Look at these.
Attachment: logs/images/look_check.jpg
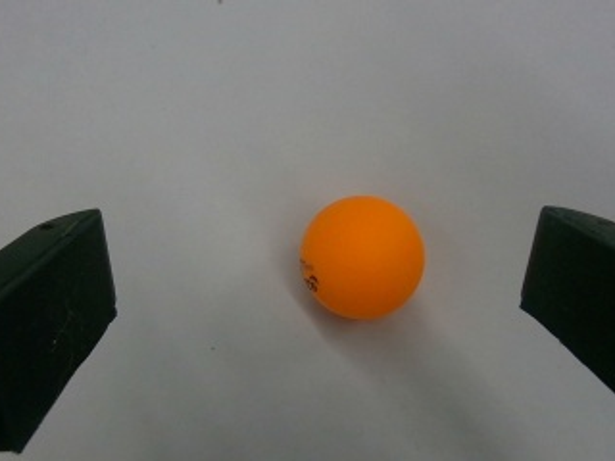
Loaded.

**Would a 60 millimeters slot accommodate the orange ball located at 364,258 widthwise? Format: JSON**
{"value": true}

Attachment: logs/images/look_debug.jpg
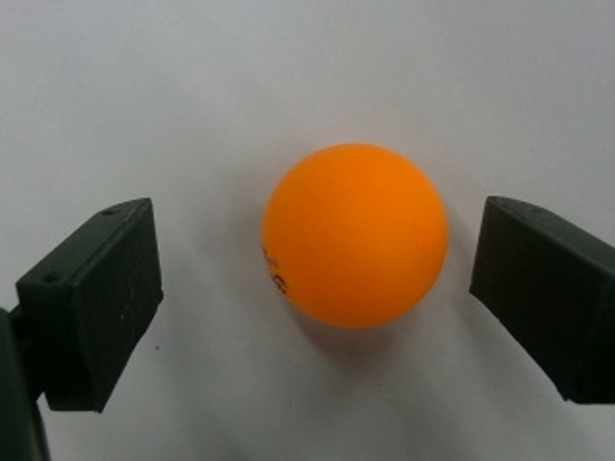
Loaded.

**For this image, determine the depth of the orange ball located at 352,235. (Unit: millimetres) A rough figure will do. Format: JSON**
{"value_mm": 79}

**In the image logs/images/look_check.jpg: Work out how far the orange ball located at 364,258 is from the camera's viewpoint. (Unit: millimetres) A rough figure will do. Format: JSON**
{"value_mm": 123}

